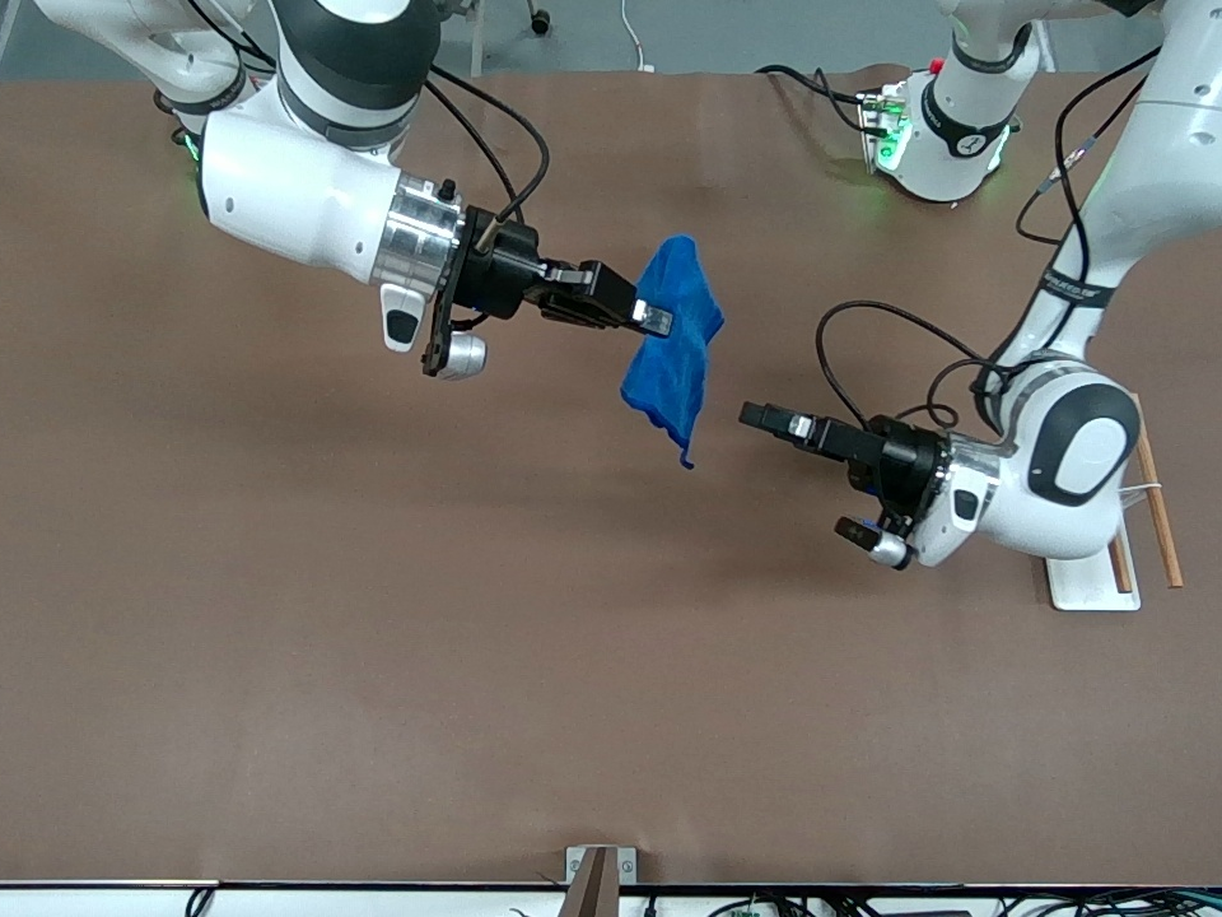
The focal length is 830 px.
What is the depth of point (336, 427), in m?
1.172
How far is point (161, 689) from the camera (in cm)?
105.2
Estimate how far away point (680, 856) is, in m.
0.964
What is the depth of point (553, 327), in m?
1.223
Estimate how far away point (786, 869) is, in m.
0.960
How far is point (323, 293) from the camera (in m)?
1.248
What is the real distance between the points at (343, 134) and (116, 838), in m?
0.887
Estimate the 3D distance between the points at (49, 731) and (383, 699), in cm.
41.7
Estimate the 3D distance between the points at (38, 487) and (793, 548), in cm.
103.4
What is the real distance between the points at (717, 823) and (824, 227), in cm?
86.0
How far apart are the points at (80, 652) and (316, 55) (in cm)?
89.0
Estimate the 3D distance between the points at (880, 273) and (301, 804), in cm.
107.3
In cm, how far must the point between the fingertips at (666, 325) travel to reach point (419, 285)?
20.7
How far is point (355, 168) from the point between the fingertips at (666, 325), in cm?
27.0
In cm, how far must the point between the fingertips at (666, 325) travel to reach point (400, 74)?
28.0
